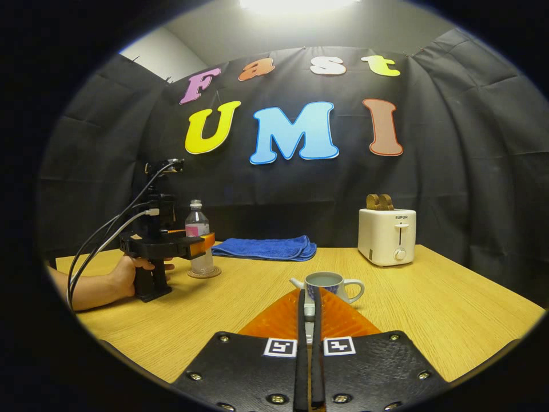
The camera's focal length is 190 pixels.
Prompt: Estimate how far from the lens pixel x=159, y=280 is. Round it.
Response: The depth is 0.28m.

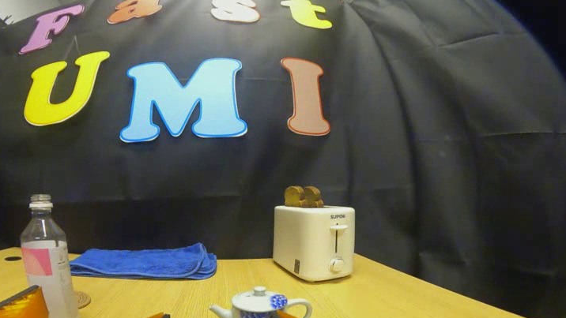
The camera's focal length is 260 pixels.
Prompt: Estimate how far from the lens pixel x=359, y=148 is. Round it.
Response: The depth is 0.80m.

